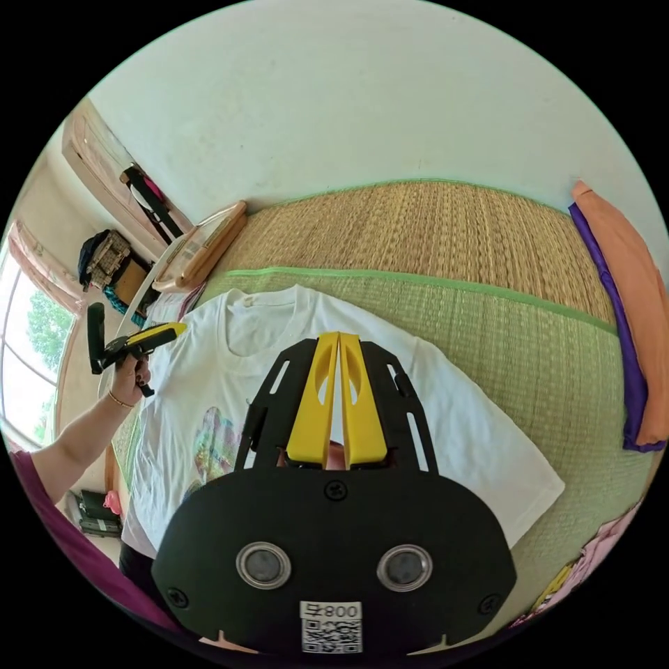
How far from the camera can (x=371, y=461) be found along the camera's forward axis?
5.9 cm

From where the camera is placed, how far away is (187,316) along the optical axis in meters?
0.376

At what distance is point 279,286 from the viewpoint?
30.1 cm

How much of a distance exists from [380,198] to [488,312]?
0.284m

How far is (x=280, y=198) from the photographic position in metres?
0.456

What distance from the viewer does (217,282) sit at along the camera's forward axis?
0.399 metres

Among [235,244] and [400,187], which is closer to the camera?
[400,187]

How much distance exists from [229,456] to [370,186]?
1.773ft

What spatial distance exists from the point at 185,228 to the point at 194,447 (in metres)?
0.932

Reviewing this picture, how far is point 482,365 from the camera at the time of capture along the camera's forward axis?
15.9 cm

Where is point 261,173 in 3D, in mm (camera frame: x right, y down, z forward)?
(-200, -436, 384)

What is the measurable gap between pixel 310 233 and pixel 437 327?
0.927 ft

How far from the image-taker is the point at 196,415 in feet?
0.854

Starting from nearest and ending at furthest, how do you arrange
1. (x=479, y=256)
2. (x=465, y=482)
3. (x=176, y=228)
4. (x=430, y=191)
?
(x=465, y=482) → (x=479, y=256) → (x=430, y=191) → (x=176, y=228)

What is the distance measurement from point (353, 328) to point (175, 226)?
3.274ft

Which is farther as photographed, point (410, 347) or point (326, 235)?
point (326, 235)

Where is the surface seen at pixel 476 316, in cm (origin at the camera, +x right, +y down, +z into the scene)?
(14.7, -2.4, 17.8)

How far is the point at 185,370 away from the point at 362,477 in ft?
1.342

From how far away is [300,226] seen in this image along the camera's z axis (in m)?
0.362

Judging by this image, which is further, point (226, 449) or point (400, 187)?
point (400, 187)

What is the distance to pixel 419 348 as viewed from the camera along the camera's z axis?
186 mm

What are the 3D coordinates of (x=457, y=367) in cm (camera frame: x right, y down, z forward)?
(11.5, 2.7, 16.7)

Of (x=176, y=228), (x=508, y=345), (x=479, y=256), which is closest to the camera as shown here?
(x=508, y=345)
